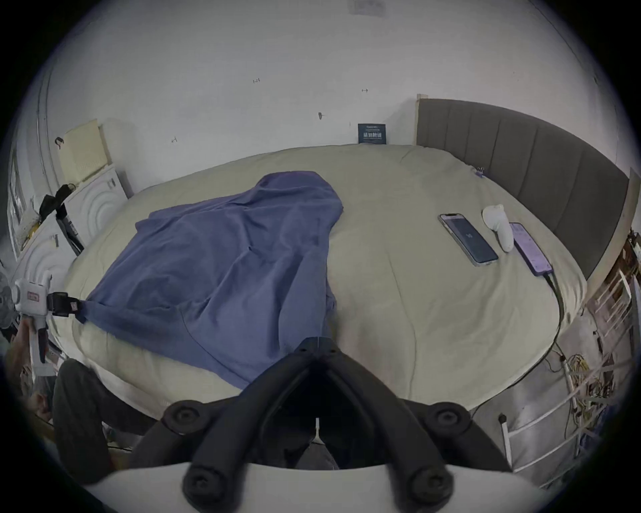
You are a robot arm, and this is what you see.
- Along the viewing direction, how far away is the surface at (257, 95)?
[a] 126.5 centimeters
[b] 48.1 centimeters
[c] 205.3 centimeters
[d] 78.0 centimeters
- [d]
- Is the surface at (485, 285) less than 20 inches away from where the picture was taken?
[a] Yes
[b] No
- [a]
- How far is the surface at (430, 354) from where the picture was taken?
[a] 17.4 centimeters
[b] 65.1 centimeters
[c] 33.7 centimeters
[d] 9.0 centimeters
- [a]
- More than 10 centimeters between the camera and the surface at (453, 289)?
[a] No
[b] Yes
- [b]
